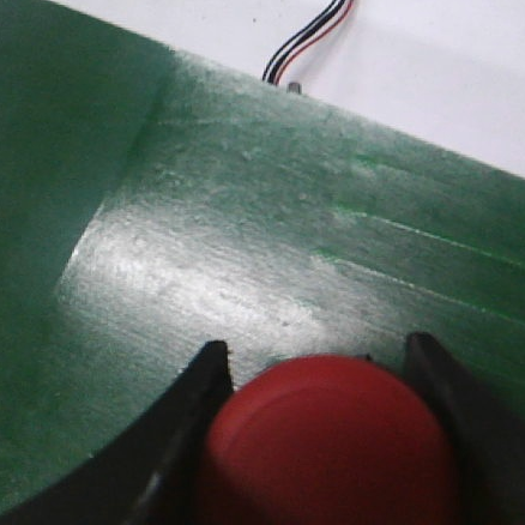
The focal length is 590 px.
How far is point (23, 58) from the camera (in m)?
0.189
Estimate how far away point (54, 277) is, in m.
0.170
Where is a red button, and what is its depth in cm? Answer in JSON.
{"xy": [325, 440], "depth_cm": 8.4}
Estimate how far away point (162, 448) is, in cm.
7.8
